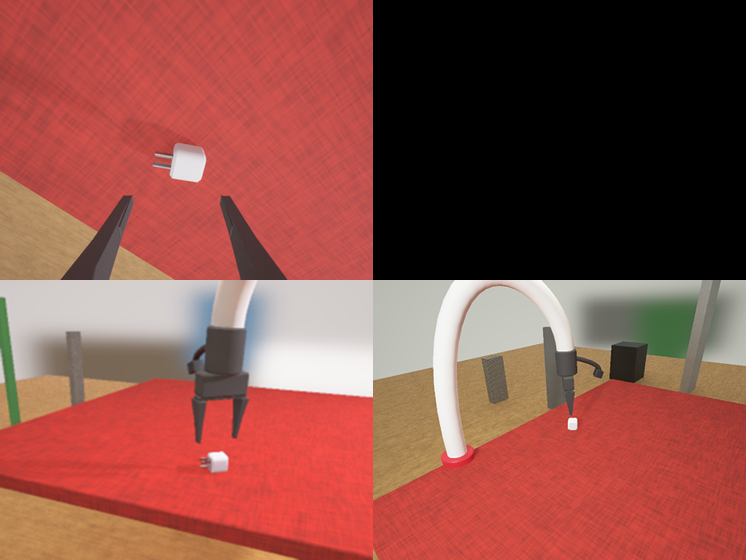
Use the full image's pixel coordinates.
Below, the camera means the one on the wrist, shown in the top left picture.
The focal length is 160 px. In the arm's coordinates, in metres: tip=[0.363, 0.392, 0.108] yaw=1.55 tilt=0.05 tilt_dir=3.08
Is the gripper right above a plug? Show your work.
Plug: at (184, 162)
Spot straight below the gripper: (177, 176)
Gap right in the image ≈ 0.007 m
Gap up in the image ≈ 0.016 m
Image right, in the arm's axes = (cos(yaw), sin(yaw)) = (cos(1.55), sin(1.55)) = (0.021, 1.000)
Image up, in the arm's axes = (-sin(yaw), cos(yaw)) = (-1.000, 0.021)
Move = gap right × image right + gap up × image up = 0.007 × (0.021, 1.000) + 0.016 × (-1.000, 0.021) = (-0.016, 0.007) m
Target = tip + move = (0.363, 0.392) + (-0.016, 0.007) = (0.347, 0.399) m
Length of the move = √((-0.016)² + 0.007²) = 0.017 m
Lined up (within 0.02 m)? 0.017 < 0.02, so yes
